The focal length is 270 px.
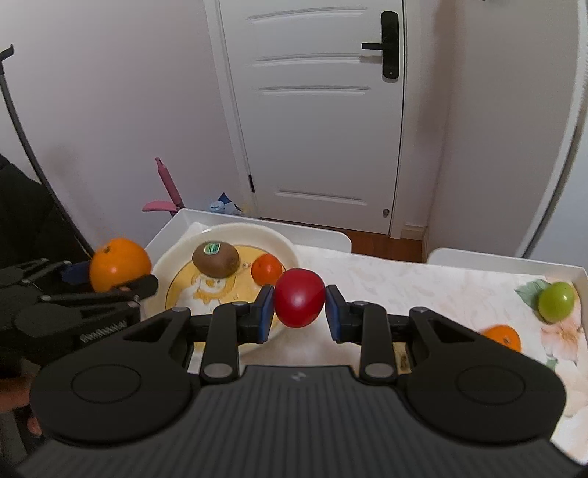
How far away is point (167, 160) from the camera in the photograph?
925 millimetres

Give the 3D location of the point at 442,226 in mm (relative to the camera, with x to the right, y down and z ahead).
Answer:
(554, 1, 941)

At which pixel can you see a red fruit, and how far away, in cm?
(300, 297), 12.8 cm

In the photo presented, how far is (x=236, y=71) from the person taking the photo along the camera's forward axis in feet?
3.491

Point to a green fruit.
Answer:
(556,305)

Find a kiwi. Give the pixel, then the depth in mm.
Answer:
[216,259], 320 mm

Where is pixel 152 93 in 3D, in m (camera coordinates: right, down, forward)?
(-0.498, -0.458, 0.773)

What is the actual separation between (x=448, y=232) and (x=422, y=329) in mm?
908

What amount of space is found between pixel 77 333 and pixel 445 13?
1176 mm

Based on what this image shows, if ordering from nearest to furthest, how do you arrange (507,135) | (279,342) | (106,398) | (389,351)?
(106,398), (389,351), (279,342), (507,135)

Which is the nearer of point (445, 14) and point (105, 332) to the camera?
point (105, 332)

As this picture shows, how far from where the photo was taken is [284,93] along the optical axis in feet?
3.557

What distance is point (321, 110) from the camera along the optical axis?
3.561ft

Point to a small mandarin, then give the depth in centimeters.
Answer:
[266,269], 30.9 centimeters

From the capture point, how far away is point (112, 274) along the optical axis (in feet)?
0.577

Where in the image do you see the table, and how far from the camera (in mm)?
(404,287), 307 mm

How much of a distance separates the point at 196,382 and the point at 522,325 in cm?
36.0

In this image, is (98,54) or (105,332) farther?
(98,54)

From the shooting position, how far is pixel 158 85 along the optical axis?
2.574 feet

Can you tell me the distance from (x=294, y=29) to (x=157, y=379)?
1.159 m

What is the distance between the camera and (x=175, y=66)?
2.729ft

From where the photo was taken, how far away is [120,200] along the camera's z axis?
29.27 inches
